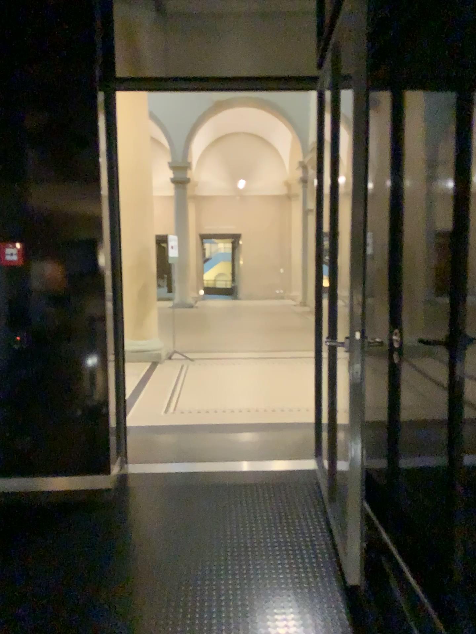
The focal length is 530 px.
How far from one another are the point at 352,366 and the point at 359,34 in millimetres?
1301

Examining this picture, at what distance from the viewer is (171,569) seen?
247cm

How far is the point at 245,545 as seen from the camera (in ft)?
8.78

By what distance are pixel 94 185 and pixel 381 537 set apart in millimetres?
2419

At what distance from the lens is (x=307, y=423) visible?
4520 mm

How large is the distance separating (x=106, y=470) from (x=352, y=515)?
170 cm

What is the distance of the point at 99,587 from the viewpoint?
2.35 metres

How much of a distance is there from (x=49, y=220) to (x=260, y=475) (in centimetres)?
207

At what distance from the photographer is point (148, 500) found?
313cm

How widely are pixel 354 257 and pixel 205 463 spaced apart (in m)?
2.14

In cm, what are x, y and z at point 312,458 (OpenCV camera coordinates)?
(51, 100, 354)

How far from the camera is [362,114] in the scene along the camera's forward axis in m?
2.09

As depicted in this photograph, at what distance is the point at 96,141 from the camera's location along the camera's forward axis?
3.09 metres

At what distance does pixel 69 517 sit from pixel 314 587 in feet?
4.55

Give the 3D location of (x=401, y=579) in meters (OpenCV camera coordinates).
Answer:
(0.69, 1.14, 2.21)

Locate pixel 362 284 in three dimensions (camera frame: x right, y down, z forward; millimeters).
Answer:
(510, -103, 2145)

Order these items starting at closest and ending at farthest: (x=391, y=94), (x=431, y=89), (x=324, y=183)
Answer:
1. (x=431, y=89)
2. (x=391, y=94)
3. (x=324, y=183)

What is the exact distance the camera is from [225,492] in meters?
3.22

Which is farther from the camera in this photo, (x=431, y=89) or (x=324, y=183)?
(x=324, y=183)

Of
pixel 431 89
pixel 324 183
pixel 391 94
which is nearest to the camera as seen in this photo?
pixel 431 89

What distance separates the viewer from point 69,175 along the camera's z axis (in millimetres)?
3107

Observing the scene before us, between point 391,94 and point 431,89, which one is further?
point 391,94
